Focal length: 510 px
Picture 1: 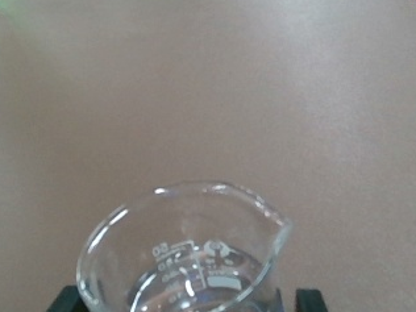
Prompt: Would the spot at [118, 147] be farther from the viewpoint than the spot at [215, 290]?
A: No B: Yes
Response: B: Yes

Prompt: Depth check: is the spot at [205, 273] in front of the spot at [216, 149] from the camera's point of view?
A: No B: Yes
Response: B: Yes

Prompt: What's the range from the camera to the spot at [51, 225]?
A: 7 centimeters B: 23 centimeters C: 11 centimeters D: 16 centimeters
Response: B: 23 centimeters

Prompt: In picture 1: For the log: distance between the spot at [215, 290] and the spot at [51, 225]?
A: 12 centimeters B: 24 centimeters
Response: A: 12 centimeters

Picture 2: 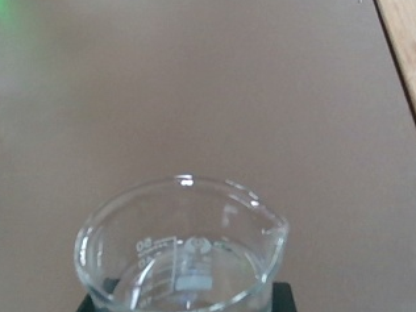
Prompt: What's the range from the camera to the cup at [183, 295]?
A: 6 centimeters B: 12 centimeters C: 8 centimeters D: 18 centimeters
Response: D: 18 centimeters

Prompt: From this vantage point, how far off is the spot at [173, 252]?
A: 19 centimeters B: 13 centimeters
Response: A: 19 centimeters

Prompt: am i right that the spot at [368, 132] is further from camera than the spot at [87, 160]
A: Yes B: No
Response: B: No

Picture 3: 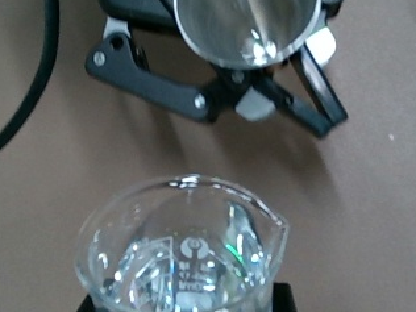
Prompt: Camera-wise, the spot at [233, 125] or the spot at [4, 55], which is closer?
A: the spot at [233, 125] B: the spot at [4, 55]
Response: A: the spot at [233, 125]

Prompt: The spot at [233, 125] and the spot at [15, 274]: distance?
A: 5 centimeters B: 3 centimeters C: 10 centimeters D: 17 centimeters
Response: D: 17 centimeters

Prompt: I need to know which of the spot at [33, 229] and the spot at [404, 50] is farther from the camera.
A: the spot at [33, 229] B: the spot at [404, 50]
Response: A: the spot at [33, 229]

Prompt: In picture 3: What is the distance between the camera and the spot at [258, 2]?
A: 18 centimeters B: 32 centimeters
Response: A: 18 centimeters

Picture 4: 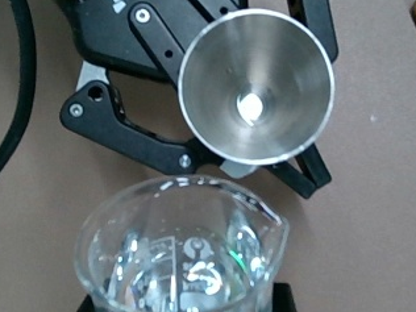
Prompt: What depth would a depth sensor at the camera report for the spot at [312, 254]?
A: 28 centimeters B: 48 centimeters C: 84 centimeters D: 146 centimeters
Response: A: 28 centimeters

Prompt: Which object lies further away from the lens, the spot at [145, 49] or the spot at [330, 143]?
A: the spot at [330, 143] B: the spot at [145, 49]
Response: A: the spot at [330, 143]

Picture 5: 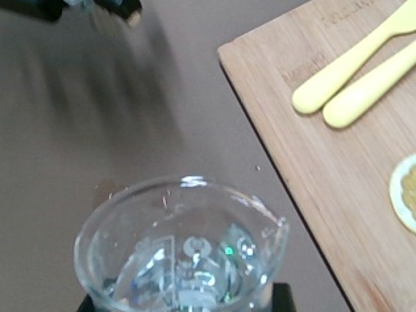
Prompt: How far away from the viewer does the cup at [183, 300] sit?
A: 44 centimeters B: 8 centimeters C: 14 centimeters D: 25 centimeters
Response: C: 14 centimeters

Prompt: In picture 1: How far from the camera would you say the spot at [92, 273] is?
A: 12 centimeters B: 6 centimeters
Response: A: 12 centimeters

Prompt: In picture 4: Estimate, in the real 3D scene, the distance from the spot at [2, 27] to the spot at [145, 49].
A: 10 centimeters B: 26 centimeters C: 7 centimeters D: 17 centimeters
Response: D: 17 centimeters

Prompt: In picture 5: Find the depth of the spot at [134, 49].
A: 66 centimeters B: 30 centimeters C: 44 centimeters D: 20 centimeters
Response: C: 44 centimeters

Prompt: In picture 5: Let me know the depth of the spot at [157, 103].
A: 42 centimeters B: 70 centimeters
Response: A: 42 centimeters

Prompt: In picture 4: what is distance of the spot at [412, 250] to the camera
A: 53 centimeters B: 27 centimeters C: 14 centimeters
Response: B: 27 centimeters

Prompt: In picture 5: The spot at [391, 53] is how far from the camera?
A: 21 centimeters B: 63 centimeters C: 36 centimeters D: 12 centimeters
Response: C: 36 centimeters

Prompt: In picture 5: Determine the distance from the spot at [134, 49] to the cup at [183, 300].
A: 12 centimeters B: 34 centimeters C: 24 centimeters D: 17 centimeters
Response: B: 34 centimeters

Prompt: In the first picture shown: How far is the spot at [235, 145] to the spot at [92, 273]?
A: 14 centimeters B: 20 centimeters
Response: A: 14 centimeters

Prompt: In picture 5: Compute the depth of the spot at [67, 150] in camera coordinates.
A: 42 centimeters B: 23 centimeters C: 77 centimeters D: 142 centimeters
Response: A: 42 centimeters

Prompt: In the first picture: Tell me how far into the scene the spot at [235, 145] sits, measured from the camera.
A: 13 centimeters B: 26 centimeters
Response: B: 26 centimeters

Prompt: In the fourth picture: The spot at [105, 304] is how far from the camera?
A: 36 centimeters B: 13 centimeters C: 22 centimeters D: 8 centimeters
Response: B: 13 centimeters

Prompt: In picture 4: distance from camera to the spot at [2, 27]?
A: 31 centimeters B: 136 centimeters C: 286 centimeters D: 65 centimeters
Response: A: 31 centimeters

